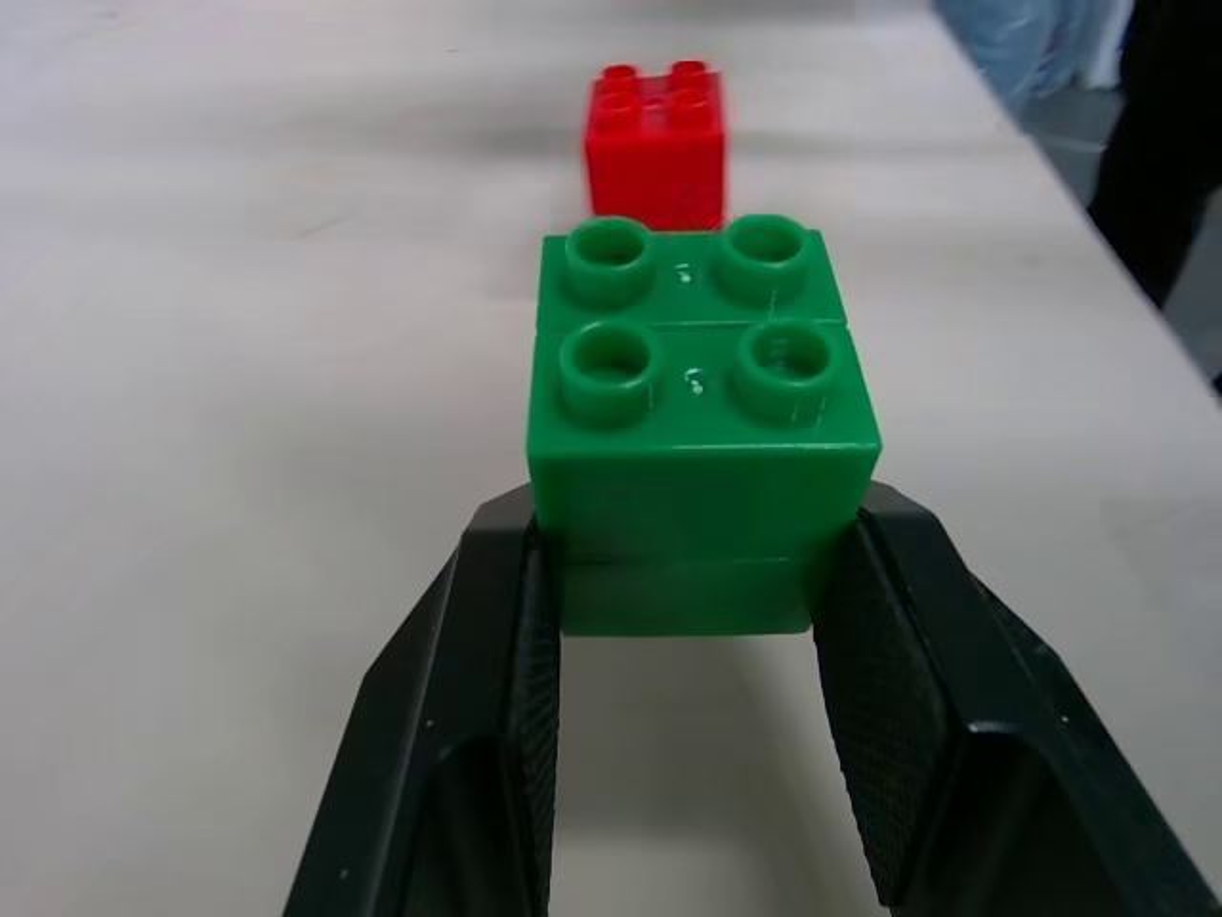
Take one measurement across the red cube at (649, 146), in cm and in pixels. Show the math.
Real span ≈ 3.1 cm
Edges: (583, 146), (726, 146)
Apparent span = 726 - 583 = 143 px
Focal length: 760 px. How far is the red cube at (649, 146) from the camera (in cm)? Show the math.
Depth = focal length × real span / apparent span = 760 × 3.1 / 143 = 16.5 cm
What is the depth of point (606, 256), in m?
0.09
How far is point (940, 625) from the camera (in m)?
0.06
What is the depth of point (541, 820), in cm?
6.8
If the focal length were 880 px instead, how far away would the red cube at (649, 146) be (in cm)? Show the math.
Depth = focal length × real span / apparent span = 880 × 3.1 / 143 = 19.1 cm
